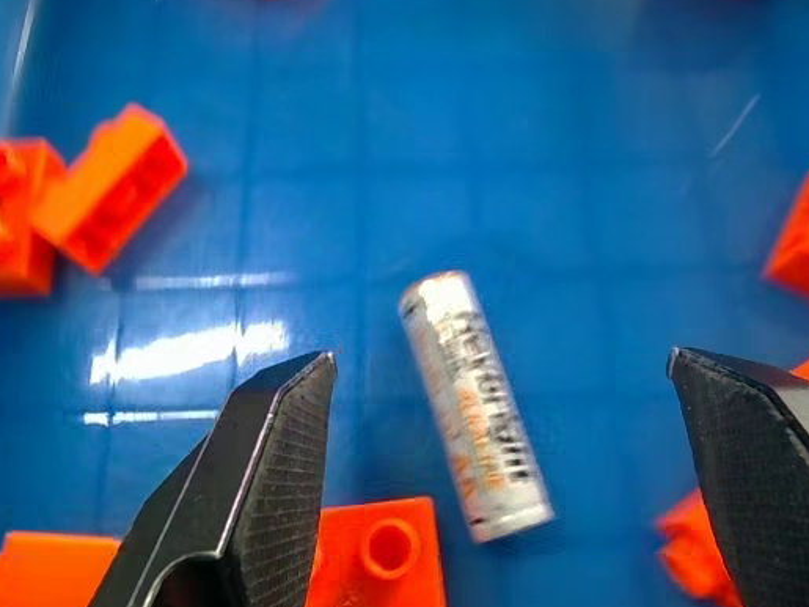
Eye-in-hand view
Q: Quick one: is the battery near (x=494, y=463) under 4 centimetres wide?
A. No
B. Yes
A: B
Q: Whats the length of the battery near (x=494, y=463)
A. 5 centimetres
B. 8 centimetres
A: A
